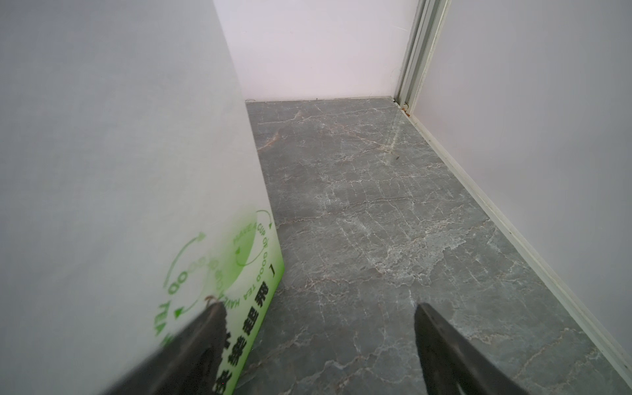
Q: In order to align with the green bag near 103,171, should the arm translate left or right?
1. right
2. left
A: 2
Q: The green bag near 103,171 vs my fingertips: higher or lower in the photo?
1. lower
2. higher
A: 2
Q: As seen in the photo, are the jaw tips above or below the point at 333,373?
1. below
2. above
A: 2
